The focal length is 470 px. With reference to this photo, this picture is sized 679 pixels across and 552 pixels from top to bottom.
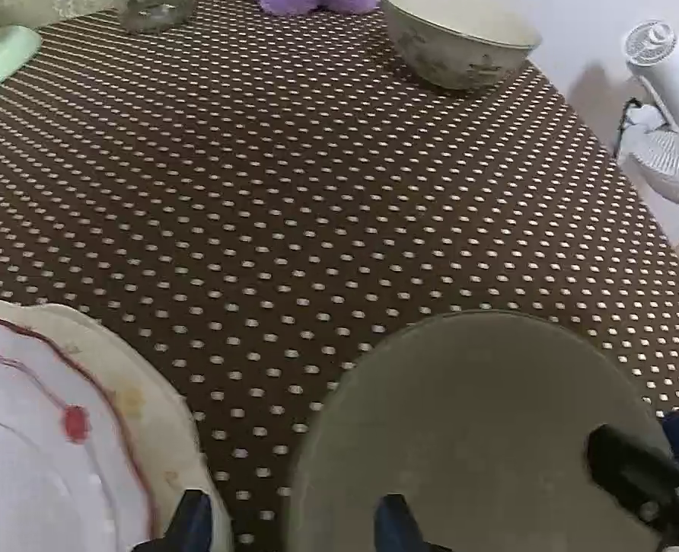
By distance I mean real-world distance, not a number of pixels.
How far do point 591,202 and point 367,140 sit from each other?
0.529 ft

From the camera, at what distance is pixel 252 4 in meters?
0.44

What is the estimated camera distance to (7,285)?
0.20 metres

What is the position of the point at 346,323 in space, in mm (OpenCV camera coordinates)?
(3, 21, 211)

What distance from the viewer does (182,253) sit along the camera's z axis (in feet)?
0.74

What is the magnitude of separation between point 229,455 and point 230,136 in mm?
201

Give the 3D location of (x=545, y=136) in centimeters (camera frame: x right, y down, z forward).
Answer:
(16.4, -11.8, 34.0)

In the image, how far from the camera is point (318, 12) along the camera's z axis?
0.44 meters

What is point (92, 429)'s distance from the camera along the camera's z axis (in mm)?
121

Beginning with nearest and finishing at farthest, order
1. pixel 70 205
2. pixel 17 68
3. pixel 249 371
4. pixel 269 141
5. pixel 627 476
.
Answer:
pixel 627 476, pixel 249 371, pixel 70 205, pixel 269 141, pixel 17 68

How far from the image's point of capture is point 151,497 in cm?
11.1

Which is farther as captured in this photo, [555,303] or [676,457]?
[555,303]

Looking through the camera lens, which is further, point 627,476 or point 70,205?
point 70,205

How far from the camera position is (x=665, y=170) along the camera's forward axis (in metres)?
0.55

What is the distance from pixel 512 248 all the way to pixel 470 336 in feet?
0.47

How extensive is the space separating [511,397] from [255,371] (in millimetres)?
107

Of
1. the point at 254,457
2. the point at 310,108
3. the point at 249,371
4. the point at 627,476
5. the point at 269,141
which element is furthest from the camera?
the point at 310,108

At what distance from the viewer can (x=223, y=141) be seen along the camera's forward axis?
282 mm

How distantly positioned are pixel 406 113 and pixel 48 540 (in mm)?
325

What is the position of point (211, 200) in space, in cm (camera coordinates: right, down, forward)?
(-6.9, -4.3, 24.9)

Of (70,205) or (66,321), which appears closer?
(66,321)

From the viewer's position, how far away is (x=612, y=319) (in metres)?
0.24

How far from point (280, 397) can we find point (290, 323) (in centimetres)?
3.7
